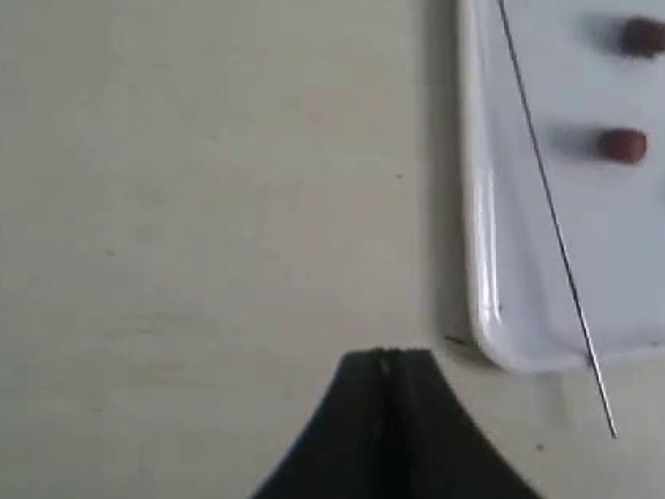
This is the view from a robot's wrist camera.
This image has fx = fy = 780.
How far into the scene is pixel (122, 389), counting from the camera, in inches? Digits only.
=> 13.1
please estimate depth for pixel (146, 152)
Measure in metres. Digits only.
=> 0.331
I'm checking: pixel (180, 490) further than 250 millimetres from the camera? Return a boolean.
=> True
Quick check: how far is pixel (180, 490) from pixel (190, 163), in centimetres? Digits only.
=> 13.8
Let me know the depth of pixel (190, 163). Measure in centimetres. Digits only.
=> 33.5
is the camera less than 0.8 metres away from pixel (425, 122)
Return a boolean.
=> True
